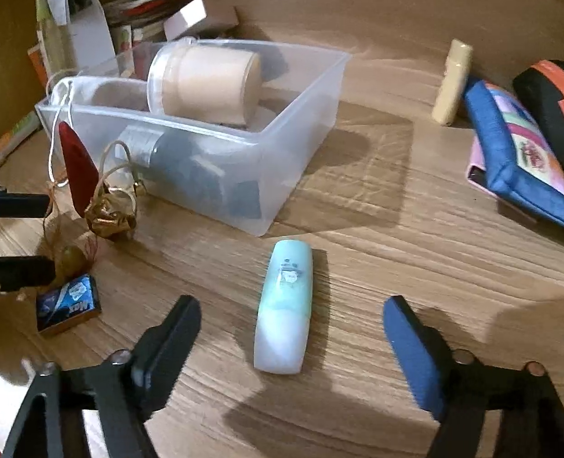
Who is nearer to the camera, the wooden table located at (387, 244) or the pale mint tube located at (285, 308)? The pale mint tube.
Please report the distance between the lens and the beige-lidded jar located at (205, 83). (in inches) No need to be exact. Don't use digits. Six inches.
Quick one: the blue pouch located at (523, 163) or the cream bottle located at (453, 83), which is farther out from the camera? The cream bottle.
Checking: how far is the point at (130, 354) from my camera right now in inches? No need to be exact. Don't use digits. Three inches.
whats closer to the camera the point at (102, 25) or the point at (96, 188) The point at (96, 188).
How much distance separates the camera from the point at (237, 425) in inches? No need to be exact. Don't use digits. Four inches.
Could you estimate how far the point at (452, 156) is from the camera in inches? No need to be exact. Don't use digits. Nine inches.
